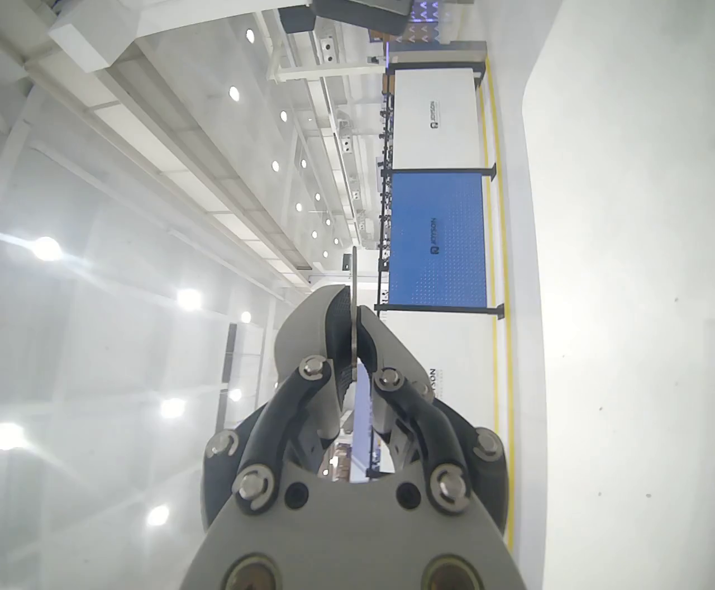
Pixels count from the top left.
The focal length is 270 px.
The point at <69, 390> — depth?
a: 10.1 feet b: 17.1 feet
a
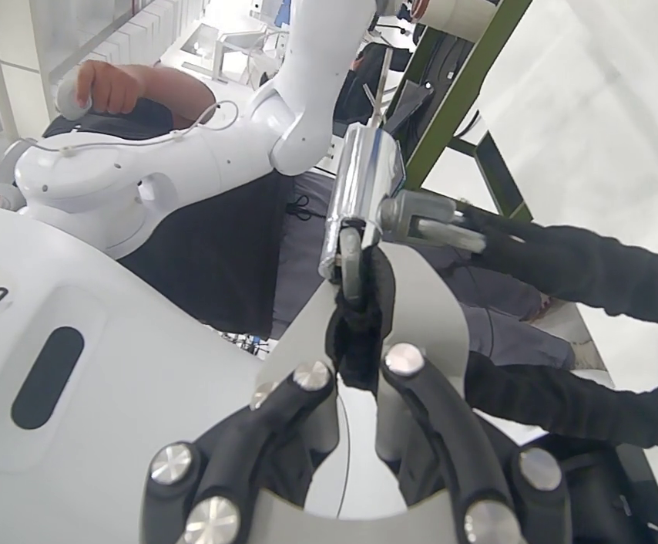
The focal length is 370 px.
The point at <344, 476> — depth?
a: 1.2 feet b: 2.5 feet c: 0.6 feet d: 0.3 feet
a
